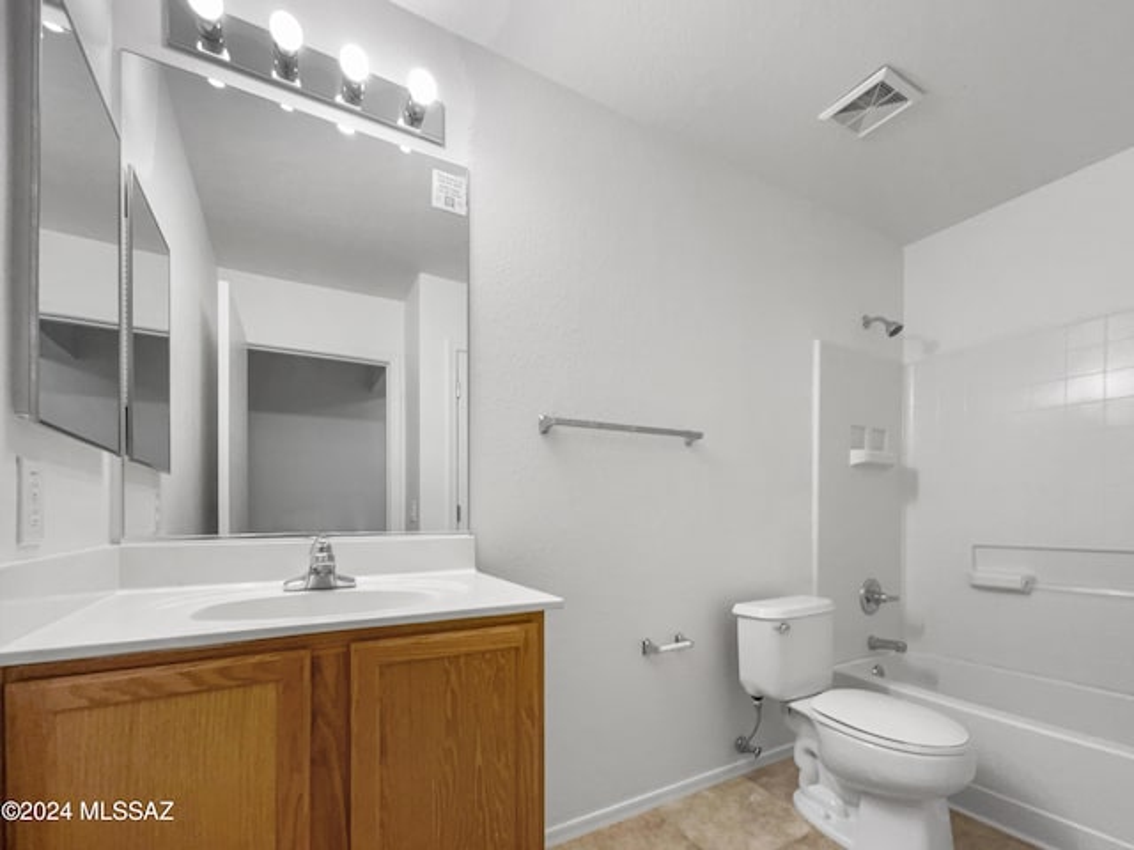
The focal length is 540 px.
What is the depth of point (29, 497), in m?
0.809
